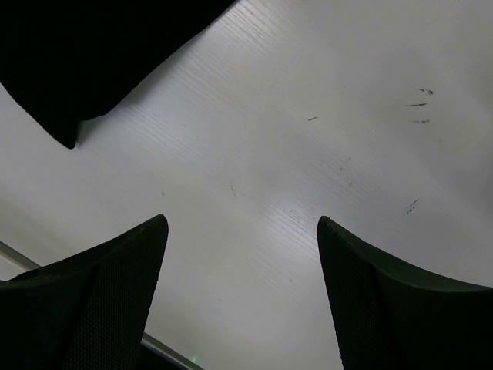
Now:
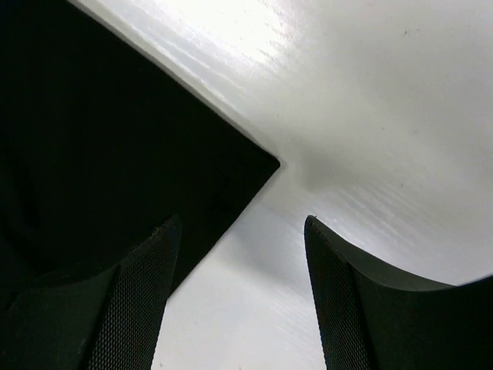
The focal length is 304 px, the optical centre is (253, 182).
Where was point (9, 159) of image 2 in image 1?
out of view
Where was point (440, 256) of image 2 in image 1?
[385, 42]
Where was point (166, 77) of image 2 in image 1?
out of view
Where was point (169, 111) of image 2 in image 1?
out of view
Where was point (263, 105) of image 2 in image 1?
out of view
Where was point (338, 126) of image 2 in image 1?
out of view
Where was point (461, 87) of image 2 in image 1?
out of view
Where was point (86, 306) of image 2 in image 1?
on the gripper
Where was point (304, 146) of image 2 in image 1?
out of view
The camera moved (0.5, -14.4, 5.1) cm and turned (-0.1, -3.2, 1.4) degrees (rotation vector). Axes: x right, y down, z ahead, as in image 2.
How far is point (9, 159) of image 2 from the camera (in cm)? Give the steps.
Same point in image 1: out of view, so can't triangulate
Depth by eye ≈ 19.0 cm
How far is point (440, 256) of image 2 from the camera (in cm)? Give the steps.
Same point in image 1: (385, 42)
Lens distortion: small
With the camera's turn undone = (385, 42) rotated by (0.1, 3.2, -1.4) degrees = (402, 34)
Disparity in y = 34 - 256 = -222 px
Pixels from centre = 34 - 182 = -148 px
Depth = (focal length · move down - pixels from centre · move ahead) / disparity = (304 · (-14.4) - (-148) · 5.1) / (-222) = (-4377.6 - (-754.8)) / (-222) = -3622.8 / (-222) = 16.3 cm
